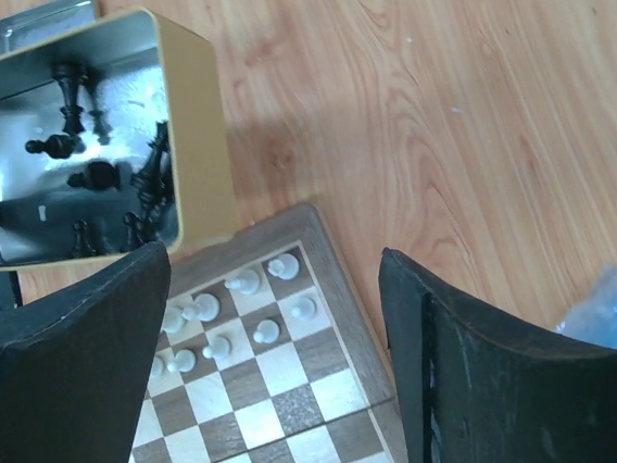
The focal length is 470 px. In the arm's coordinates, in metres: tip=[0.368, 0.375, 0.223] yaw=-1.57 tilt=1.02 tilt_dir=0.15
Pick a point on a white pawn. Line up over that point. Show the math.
White pawn: at (284, 264)
Spot straight below the gripper: (350, 257)
Offset right in the image ≈ -0.043 m
Offset up in the image ≈ -0.005 m
Image right, in the arm's axes = (cos(yaw), sin(yaw)) = (cos(-1.57), sin(-1.57)) = (0.001, -1.000)
Image up, in the arm's axes = (-sin(yaw), cos(yaw)) = (1.000, 0.001)
Move = offset right × image right + offset up × image up = -0.043 × (0.001, -1.000) + (-0.005) × (1.000, 0.001) = (-0.005, 0.043) m
Target = tip + move = (0.368, 0.375) + (-0.005, 0.043) = (0.363, 0.418) m
Length of the move = √((-0.005)² + 0.043²) = 0.043 m
Lined up before the move (within 0.02 m)? 0.043 ≥ 0.02, so no
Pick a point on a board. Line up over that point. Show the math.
Board: at (287, 402)
Spot straight below the gripper: (350, 257)
Offset right in the image ≈ -0.043 m
Offset up in the image ≈ -0.100 m
Image right, in the arm's axes = (cos(yaw), sin(yaw)) = (cos(-1.57), sin(-1.57)) = (0.001, -1.000)
Image up, in the arm's axes = (-sin(yaw), cos(yaw)) = (1.000, 0.001)
Move = offset right × image right + offset up × image up = -0.043 × (0.001, -1.000) + (-0.100) × (1.000, 0.001) = (-0.100, 0.043) m
Target = tip + move = (0.368, 0.375) + (-0.100, 0.043) = (0.268, 0.418) m
Length of the move = √((-0.100)² + 0.043²) = 0.109 m
Lined up before the move (within 0.02 m)? 0.109 ≥ 0.02, so no
